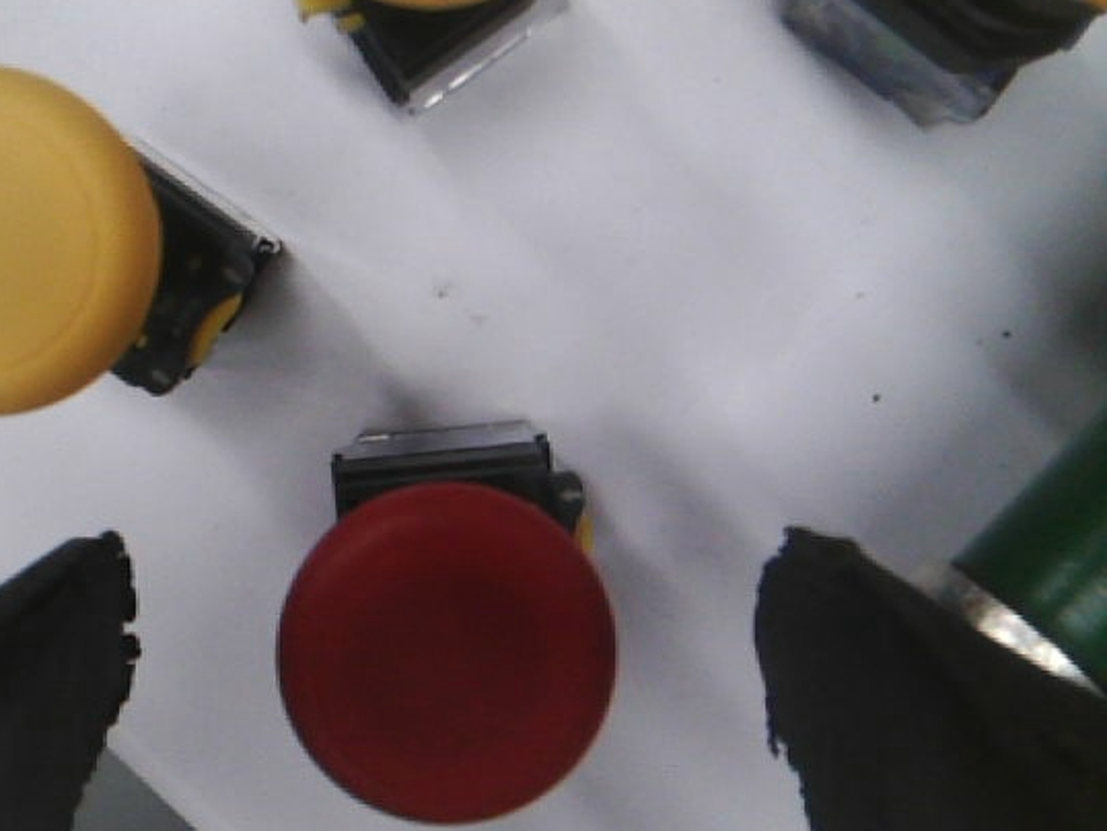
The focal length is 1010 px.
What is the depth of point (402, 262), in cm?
18.4
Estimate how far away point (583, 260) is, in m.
0.18
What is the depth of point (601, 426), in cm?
18.5
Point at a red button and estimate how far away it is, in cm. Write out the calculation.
Position in the image: (451, 655)
Endpoints: (446, 484), (446, 821)
Apparent span = 821 - 484 = 337 px
Actual span ≈ 3.8 cm
Depth = focal length · actual span / apparent span = 1010 · 3.8 / 337 = 11.4 cm
